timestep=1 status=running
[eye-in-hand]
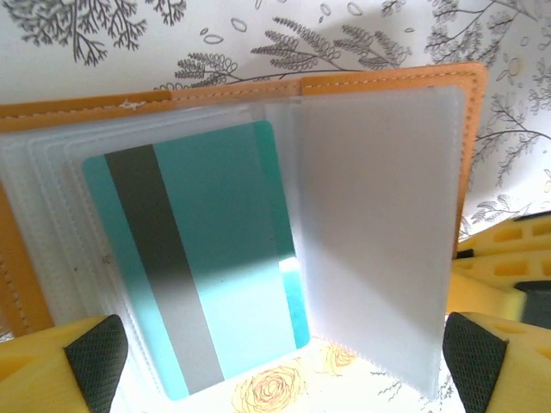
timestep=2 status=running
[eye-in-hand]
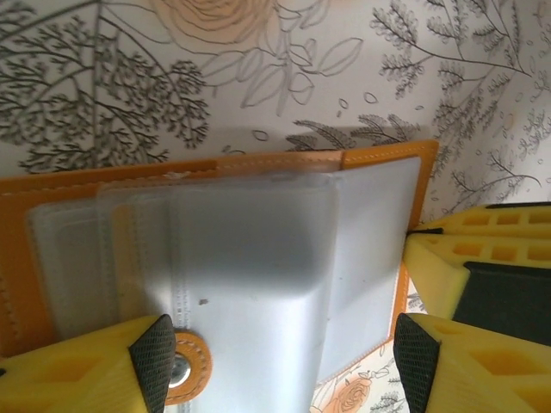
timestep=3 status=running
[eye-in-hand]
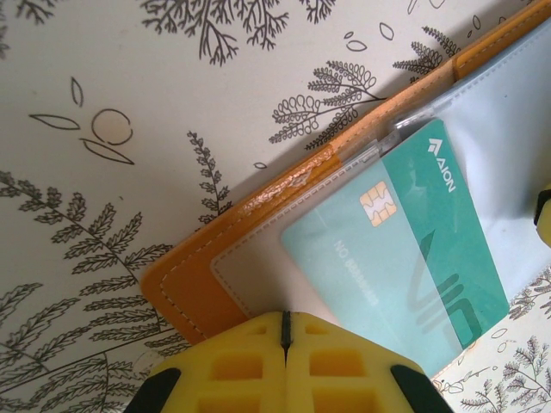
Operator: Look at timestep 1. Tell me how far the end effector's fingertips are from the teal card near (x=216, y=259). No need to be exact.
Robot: I estimate 1 inch.
